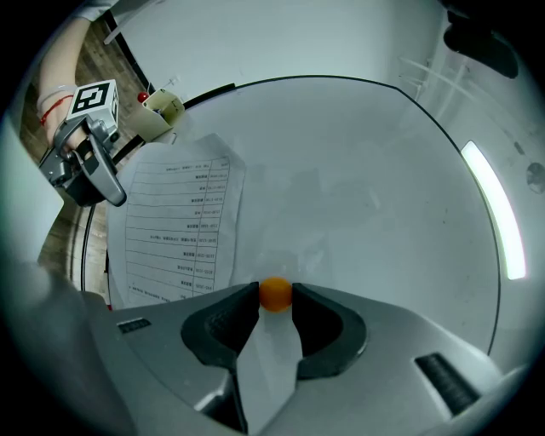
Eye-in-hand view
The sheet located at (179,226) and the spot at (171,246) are 2.6 cm apart.
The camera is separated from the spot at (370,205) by 11.9 cm.
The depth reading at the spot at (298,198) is 12.9 cm.
